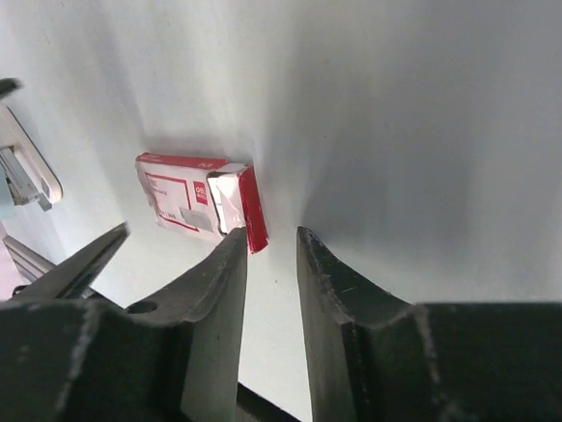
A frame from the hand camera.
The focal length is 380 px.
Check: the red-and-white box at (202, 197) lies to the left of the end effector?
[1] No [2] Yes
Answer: 2
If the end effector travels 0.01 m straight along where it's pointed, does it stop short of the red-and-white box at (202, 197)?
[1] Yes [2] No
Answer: 1
